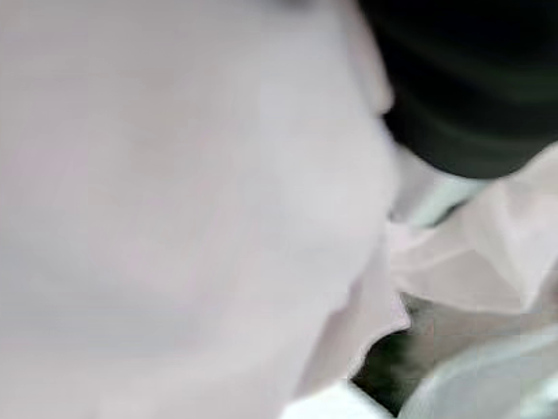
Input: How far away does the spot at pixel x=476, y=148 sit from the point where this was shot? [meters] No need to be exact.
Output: ~0.08 m
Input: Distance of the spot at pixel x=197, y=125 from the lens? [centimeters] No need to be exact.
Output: ~6 cm
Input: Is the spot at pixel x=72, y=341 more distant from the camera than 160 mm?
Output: no
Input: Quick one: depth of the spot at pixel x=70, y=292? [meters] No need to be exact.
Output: ~0.06 m
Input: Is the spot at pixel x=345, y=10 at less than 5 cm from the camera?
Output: no
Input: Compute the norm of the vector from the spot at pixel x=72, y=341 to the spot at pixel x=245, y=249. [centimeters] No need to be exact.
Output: ~3 cm
